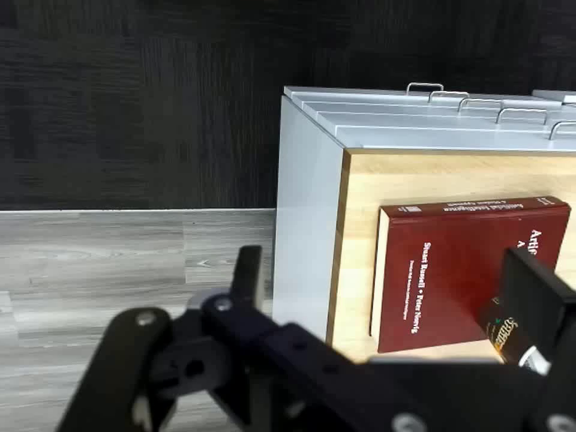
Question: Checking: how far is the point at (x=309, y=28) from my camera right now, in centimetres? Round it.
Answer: Around 125 cm

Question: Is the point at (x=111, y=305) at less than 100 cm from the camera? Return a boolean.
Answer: False

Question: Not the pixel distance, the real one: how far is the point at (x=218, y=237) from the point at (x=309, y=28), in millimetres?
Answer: Around 706 mm

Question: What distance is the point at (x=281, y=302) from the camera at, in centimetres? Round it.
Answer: Around 123 cm

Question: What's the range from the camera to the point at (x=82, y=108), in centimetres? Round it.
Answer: Around 124 cm

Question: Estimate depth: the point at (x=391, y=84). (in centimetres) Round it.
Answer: Around 136 cm

